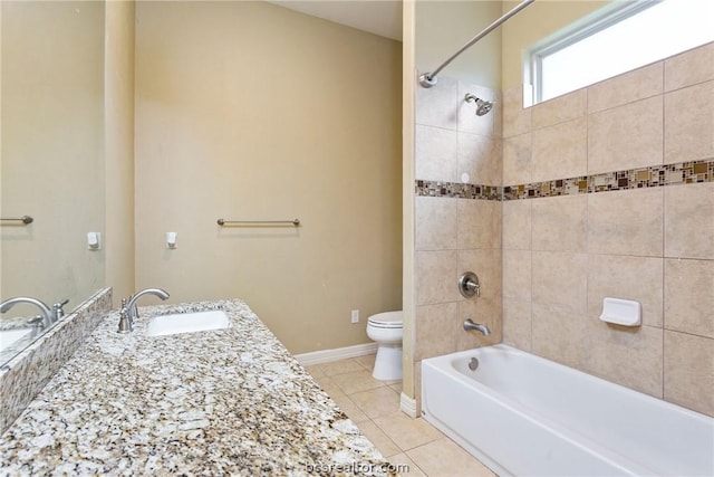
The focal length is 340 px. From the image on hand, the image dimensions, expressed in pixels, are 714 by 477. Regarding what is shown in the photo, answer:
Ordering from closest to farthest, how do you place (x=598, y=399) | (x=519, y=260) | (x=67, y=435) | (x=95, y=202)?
(x=67, y=435) → (x=95, y=202) → (x=598, y=399) → (x=519, y=260)

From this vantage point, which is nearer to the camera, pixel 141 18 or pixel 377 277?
pixel 141 18

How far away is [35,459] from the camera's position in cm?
52

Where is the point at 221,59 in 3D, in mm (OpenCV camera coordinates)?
(-934, -1230, 2352)

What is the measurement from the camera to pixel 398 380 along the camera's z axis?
7.91 feet

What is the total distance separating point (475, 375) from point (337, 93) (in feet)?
7.48

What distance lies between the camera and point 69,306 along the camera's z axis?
1036 mm

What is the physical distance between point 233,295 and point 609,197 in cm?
230

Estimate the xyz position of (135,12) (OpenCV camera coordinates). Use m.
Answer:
(-1.37, -1.40, 2.11)

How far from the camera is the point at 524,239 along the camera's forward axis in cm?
207

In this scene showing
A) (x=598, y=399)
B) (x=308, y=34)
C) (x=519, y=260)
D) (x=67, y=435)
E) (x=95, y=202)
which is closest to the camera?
(x=67, y=435)

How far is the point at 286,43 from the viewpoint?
2.56m

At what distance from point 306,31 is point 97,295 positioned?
2328 mm

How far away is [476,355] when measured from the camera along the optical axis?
2037mm

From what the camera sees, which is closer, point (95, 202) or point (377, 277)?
point (95, 202)

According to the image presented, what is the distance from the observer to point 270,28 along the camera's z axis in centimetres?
251

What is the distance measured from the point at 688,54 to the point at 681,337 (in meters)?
1.17

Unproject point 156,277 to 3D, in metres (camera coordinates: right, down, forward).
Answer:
(-1.28, 0.25, 2.17)

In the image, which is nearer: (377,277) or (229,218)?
(229,218)

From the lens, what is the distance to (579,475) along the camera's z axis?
3.77 feet

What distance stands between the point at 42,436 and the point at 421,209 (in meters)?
1.69

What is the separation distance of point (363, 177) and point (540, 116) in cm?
136

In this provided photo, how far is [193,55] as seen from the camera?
2.27 meters
